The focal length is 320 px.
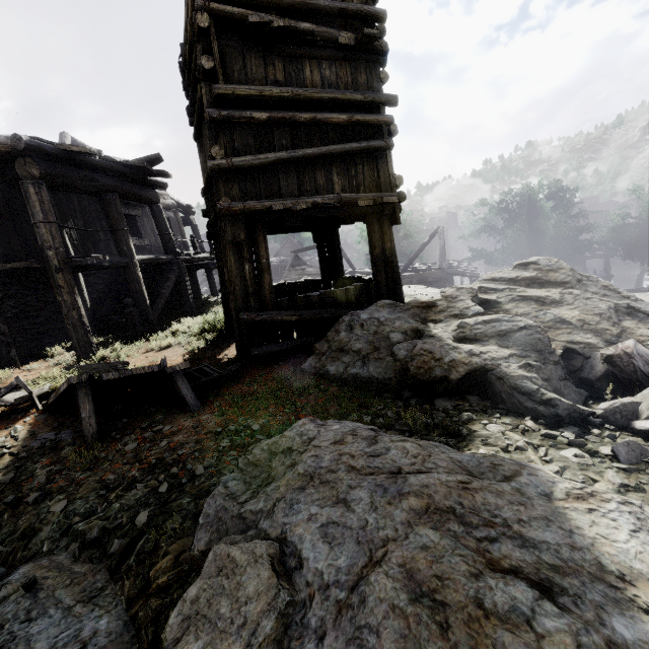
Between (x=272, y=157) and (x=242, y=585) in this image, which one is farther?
(x=272, y=157)

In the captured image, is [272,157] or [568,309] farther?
[272,157]

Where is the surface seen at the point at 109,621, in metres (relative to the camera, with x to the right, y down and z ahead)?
(-1.40, 1.92, 2.10)

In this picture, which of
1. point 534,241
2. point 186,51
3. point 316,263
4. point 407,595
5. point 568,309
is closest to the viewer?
point 407,595

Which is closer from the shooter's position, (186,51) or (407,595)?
(407,595)

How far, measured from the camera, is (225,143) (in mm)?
5676

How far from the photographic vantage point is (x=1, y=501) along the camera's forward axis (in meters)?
3.42

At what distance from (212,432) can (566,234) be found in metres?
39.1

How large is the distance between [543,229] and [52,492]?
35590 mm

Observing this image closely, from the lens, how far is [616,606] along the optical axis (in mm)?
1103

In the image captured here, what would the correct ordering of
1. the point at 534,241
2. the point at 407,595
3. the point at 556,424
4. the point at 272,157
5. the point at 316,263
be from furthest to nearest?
the point at 316,263 > the point at 534,241 > the point at 272,157 > the point at 556,424 > the point at 407,595

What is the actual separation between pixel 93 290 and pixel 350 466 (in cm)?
1209

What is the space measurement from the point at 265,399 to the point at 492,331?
3.23 m

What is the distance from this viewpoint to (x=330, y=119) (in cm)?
614

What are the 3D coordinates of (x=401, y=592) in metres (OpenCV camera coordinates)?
(0.29, 1.02, 1.24)

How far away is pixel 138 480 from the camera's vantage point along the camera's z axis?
10.8 feet

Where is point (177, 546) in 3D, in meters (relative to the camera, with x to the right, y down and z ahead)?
(-1.11, 1.68, 2.47)

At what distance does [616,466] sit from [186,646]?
3.22 m

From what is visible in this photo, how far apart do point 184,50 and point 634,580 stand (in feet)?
32.5

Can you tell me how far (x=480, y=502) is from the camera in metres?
1.51

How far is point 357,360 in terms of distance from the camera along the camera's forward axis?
16.5ft

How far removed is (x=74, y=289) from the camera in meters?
7.71

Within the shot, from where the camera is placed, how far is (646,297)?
7.72m
